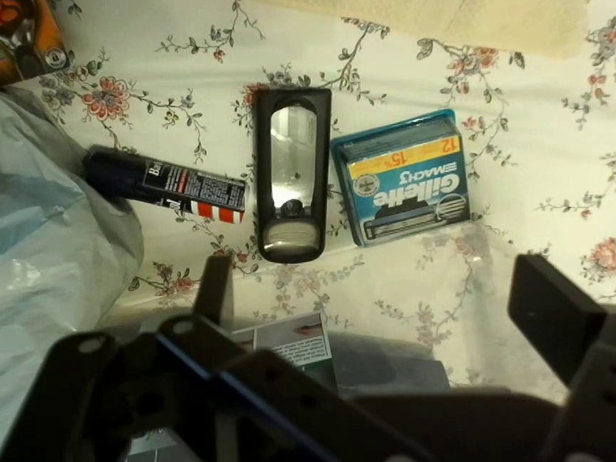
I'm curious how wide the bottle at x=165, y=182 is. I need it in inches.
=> 1.4 in
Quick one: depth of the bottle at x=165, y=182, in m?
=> 0.415 m
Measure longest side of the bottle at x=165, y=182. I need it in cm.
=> 13.0 cm
